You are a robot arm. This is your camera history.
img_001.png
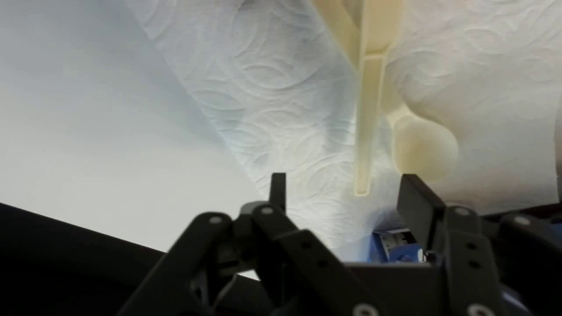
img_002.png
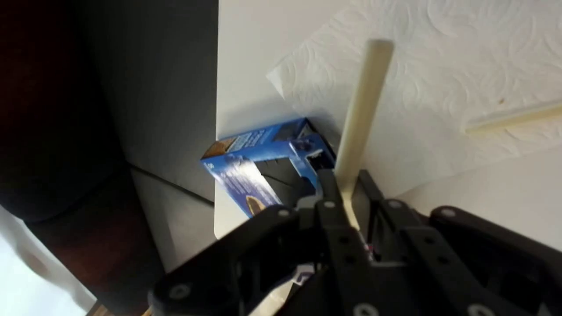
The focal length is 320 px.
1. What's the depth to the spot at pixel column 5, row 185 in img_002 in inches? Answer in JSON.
{"estimate_in": 31.2}
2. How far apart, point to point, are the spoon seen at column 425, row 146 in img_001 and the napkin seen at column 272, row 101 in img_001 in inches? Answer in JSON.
{"estimate_in": 3.6}
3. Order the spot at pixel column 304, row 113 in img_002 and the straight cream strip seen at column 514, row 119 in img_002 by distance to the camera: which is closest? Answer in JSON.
{"estimate": "straight cream strip seen at column 514, row 119 in img_002"}
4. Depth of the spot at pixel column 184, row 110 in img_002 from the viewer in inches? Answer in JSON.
{"estimate_in": 29.7}
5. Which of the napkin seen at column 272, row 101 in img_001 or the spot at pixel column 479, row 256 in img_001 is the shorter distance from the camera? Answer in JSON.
{"estimate": "spot at pixel column 479, row 256 in img_001"}
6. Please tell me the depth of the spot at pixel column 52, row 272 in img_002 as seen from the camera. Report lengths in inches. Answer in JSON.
{"estimate_in": 54.6}
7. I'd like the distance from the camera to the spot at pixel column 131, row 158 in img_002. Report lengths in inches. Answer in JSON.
{"estimate_in": 41.4}
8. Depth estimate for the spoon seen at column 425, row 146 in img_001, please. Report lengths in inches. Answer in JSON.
{"estimate_in": 7.3}
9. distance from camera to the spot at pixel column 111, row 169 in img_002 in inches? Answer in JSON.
{"estimate_in": 41.7}
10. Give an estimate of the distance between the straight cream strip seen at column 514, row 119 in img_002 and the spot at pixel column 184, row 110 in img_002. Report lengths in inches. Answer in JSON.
{"estimate_in": 26.0}
